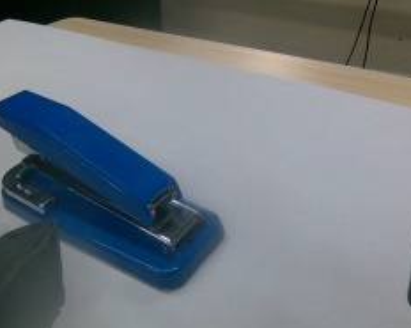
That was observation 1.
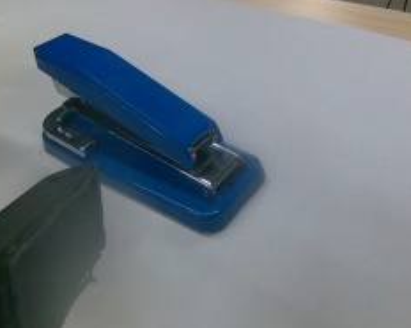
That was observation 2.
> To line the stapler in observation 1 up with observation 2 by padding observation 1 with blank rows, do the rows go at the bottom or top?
Bottom.
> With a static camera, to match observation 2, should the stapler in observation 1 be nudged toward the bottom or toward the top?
Toward the top.
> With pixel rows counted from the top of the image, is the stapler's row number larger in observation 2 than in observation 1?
No.
